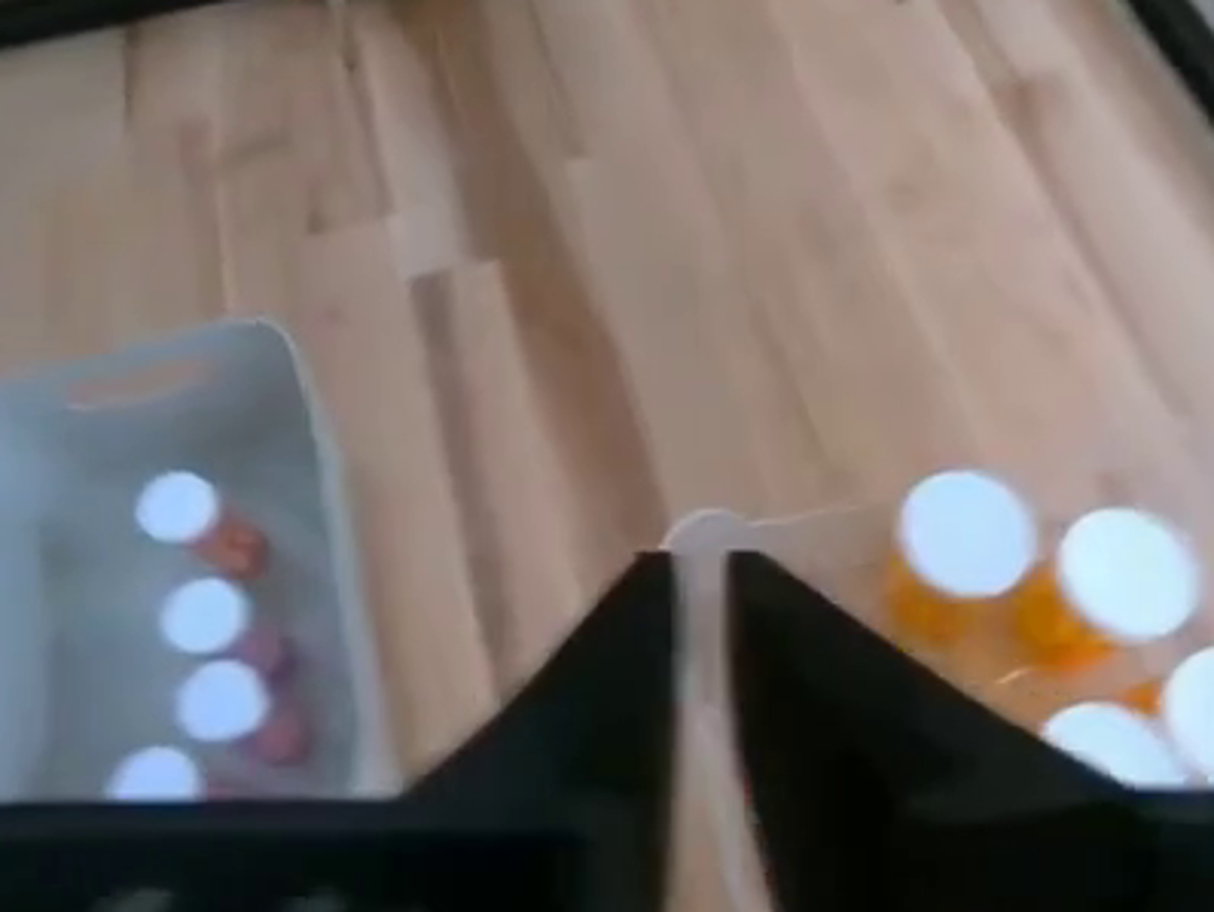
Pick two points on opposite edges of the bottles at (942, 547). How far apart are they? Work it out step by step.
Real size ≈ 4.1 cm
Edge pixels: (903, 508), (993, 598)
Size in the image = √((993 - 903)² + (598 - 508)²) = 127 px
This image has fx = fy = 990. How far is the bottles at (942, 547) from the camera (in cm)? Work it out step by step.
Depth = focal length × real size / size in the image = 990 × 4.1 / 127 = 32.0 cm
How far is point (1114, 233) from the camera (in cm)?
47.0
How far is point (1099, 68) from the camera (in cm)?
51.4
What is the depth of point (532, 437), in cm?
43.5
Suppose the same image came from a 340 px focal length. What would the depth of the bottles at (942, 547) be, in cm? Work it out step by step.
Depth = focal length × real size / size in the image = 340 × 4.1 / 127 = 11.0 cm
